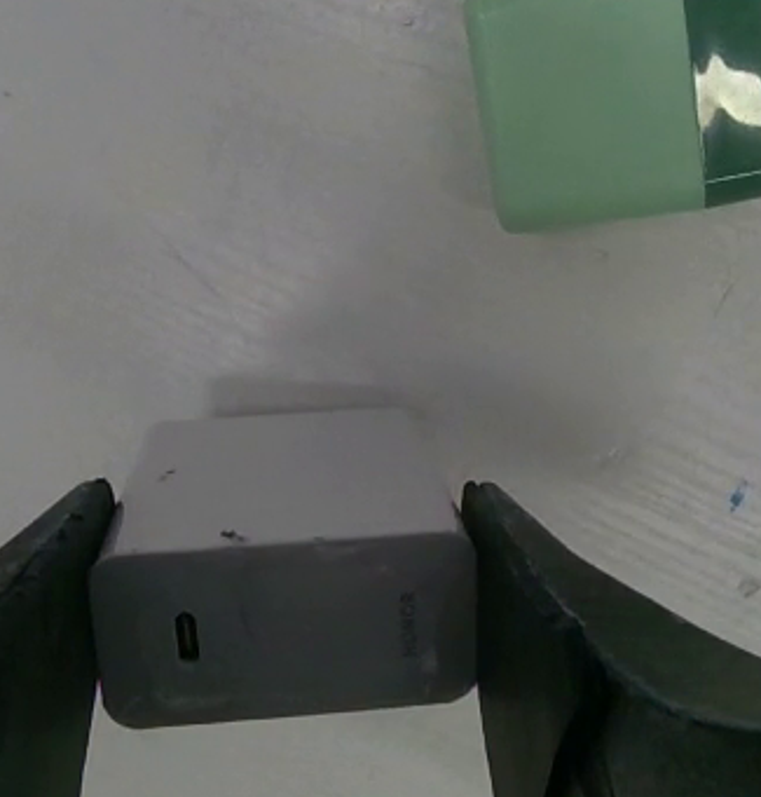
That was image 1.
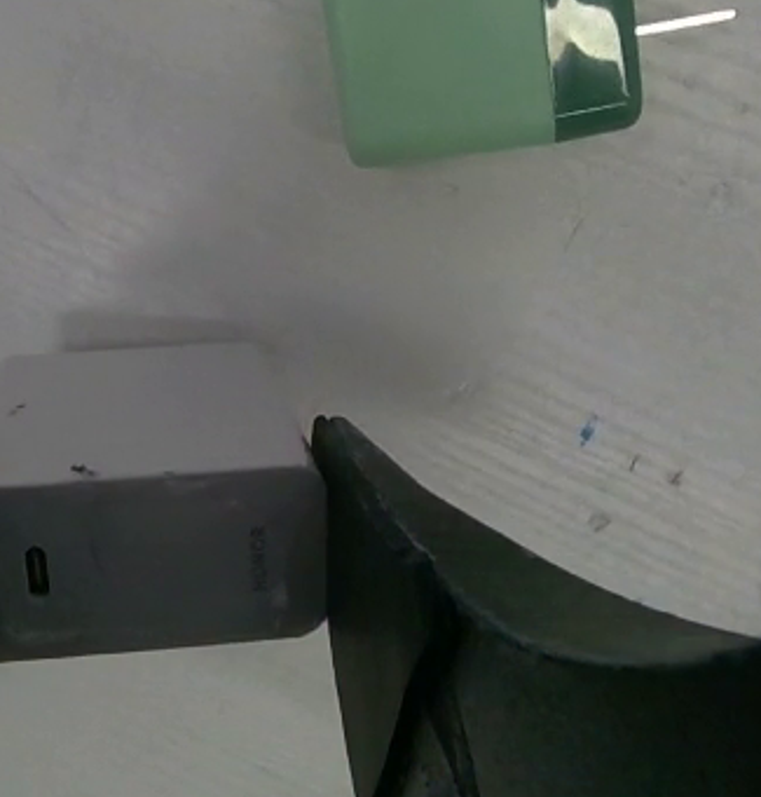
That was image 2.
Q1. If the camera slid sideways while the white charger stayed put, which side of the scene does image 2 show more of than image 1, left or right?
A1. Right

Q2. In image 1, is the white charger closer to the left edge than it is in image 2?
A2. No

